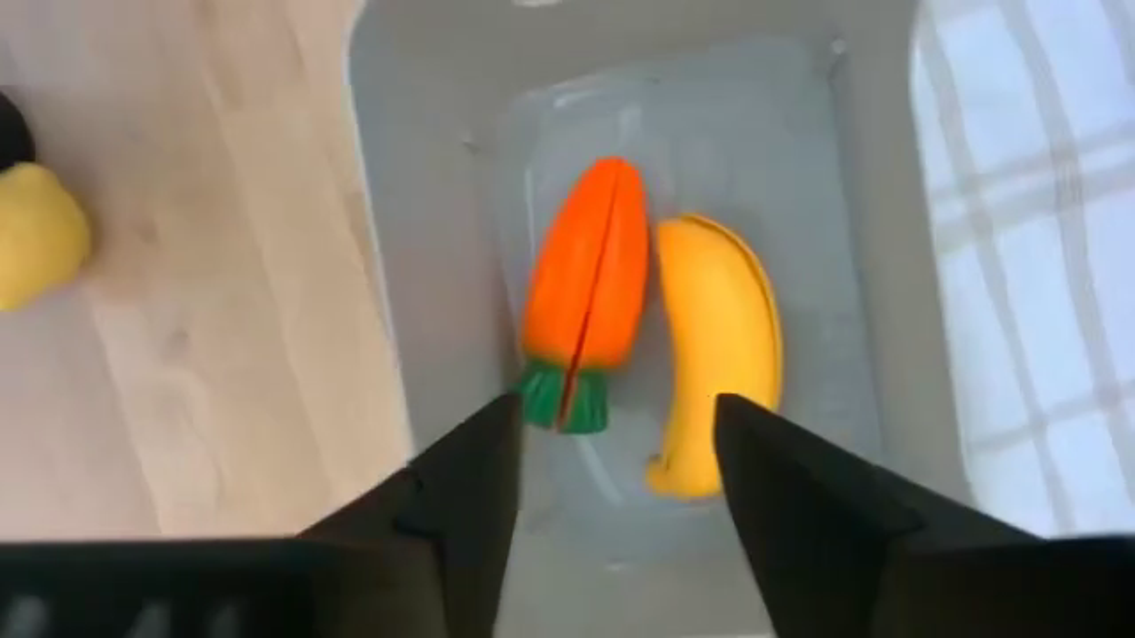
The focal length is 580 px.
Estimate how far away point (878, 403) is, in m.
0.19
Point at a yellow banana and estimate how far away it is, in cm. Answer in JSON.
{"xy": [720, 346], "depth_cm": 17.5}
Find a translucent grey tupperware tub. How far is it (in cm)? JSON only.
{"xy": [399, 231], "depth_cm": 16.0}
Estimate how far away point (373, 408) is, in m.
0.23
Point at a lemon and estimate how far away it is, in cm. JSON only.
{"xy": [36, 231], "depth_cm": 22.9}
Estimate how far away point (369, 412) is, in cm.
23.3
